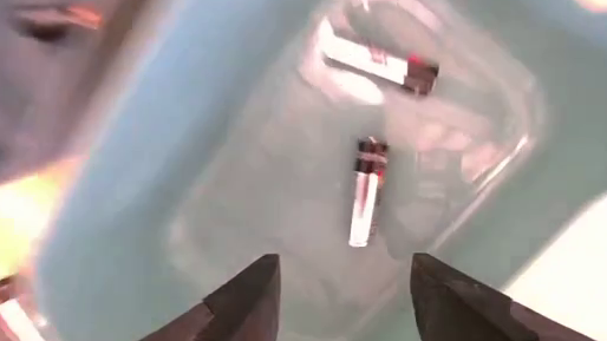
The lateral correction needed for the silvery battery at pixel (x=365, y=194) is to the right.
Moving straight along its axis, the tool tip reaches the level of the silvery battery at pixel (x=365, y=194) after 78 millimetres.
